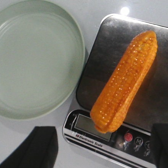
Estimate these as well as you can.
length of the corn at (125, 86) = 13.5 centimetres
grip width for the corn at (125, 86) = 3.6 centimetres
lens-to-corn at (125, 86) distance = 21.8 centimetres
